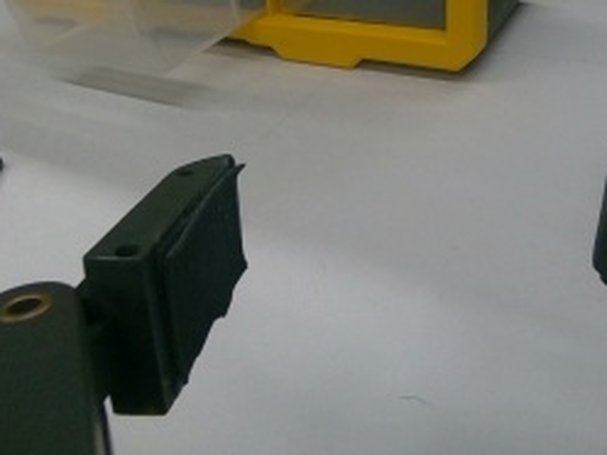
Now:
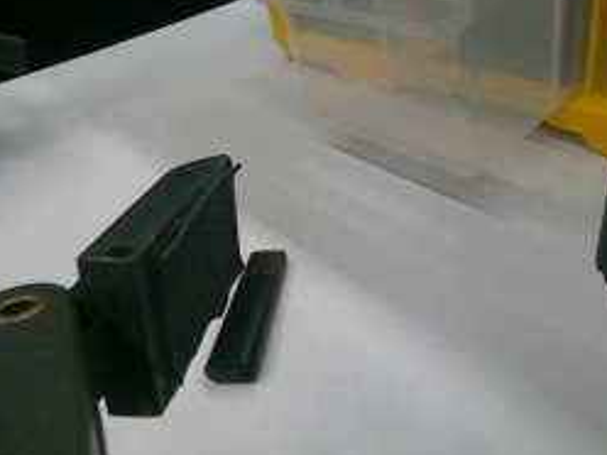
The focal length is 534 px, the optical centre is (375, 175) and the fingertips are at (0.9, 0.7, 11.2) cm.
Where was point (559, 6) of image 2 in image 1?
out of view
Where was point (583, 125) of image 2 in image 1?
[271, 38]
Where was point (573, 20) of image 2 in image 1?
out of view
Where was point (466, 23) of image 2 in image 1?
out of view
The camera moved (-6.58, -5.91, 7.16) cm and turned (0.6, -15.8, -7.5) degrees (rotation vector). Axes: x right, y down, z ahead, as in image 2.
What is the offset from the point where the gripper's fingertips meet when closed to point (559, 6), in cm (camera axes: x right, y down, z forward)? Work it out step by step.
In image 1: out of view, so can't triangulate
Depth by eye ≈ 22.7 cm
Right of the camera = (x - centre x) × depth / focal length = (559 - 375) × 22.7 / 534 = 7.8 cm
Down from the camera = (y - centre y) × depth / focal length = (6 - 175) × 22.7 / 534 = -7.2 cm
Offset = (right, down, depth) - fingertips = (7.8, -7.2, 22.7) - (0.9, 0.7, 11.2) = (6.9, -7.9, 11.5) cm
Between the fingers? no
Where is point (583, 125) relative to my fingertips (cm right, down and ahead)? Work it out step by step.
In image 1: (271, 38)
Lens distortion: small
Corrected for the turn = (271, 38) rotated by (-0.6, 15.8, 7.5) degrees = (437, 43)
Disparity in x = 437 - 583 = -146 px
Pixels from centre = 437 - 375 = 62 px
Depth = (focal length × move right - pixels from centre × move ahead) / disparity = (534 × (-6.58) - 62 × 7.16) / (-146) = (-3513.72 - 443.92) / (-146) = -3957.64 / (-146) = 27.1 cm
Right of the camera = (x - centre x) × depth / focal length = (583 - 375) × 27.1 / 534 = 10.6 cm
Down from the camera = (y - centre y) × depth / focal length = (125 - 175) × 27.1 / 534 = -2.5 cm
Offset = (right, down, depth) - fingertips = (10.6, -2.5, 27.1) - (0.9, 0.7, 11.2) = (9.7, -3.2, 15.9) cm
Between the fingers? no
